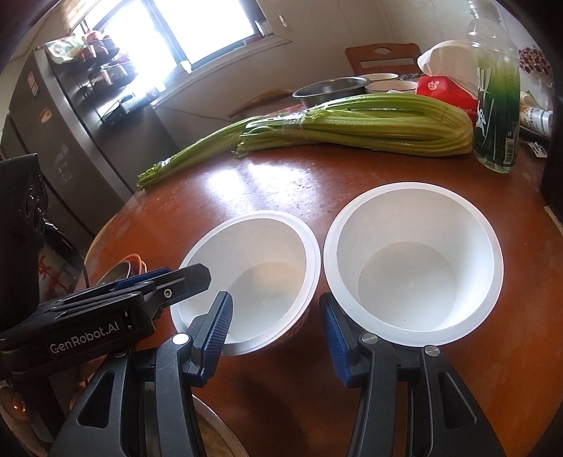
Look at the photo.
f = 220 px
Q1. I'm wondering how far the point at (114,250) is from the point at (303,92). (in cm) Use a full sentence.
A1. Taking depth into account, the point at (303,92) and the point at (114,250) are 54.2 cm apart.

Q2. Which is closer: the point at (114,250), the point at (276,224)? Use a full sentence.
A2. When the point at (114,250) and the point at (276,224) are compared by distance to the camera, the closer is the point at (276,224).

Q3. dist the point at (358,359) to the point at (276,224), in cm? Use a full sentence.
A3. A string stretched from the point at (358,359) to the point at (276,224) would measure 10.8 cm.

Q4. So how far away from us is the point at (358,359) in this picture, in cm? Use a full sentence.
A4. The distance from the camera to the point at (358,359) is 6.8 cm.

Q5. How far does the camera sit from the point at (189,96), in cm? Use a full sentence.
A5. The distance between the camera and the point at (189,96) comes out to 101.6 cm.

